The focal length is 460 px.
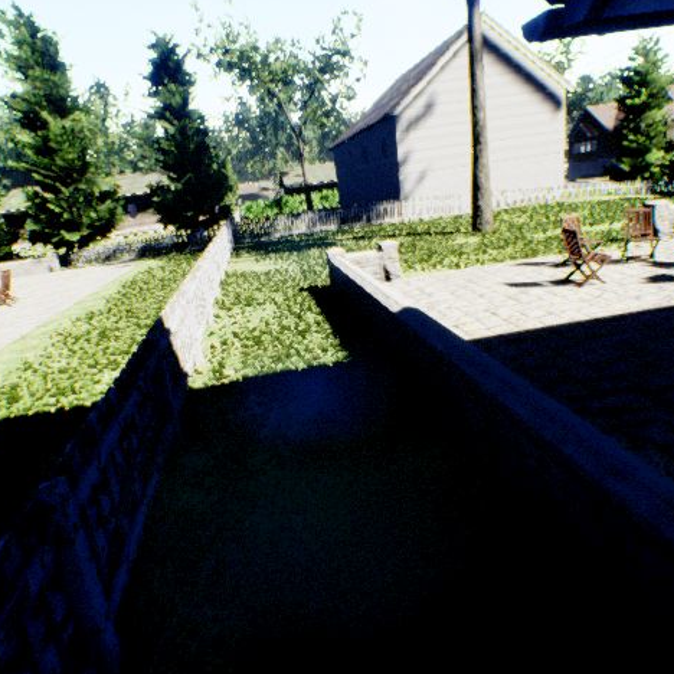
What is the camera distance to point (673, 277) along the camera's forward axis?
9334mm

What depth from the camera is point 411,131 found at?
26286 mm

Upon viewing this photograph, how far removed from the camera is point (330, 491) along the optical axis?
164 inches

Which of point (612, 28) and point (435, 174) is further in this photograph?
point (435, 174)

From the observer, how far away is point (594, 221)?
670 inches

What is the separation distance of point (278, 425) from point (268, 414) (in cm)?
30

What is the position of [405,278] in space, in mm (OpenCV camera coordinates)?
(1731, -1522, 12001)

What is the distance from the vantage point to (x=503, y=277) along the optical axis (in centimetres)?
1092

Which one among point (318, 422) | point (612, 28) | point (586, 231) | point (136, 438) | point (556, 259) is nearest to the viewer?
point (612, 28)

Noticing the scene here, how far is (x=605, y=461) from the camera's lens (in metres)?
2.86

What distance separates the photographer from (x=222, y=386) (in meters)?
6.75

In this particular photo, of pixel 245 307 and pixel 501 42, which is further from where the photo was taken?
pixel 501 42

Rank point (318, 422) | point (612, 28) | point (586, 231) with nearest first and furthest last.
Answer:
point (612, 28) < point (318, 422) < point (586, 231)

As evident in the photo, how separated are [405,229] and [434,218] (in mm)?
4862

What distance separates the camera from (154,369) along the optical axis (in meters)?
4.86

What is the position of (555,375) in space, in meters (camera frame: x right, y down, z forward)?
(2.64, 0.45, 5.87)

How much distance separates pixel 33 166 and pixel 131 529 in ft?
97.0

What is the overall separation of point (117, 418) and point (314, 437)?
217 cm

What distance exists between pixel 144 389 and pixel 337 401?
7.88ft

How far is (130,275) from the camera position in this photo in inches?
760

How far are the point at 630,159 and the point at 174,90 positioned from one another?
3148 centimetres

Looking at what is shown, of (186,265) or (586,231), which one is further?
(186,265)

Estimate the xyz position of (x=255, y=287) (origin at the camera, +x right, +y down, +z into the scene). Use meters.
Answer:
(-2.43, -1.48, 13.41)
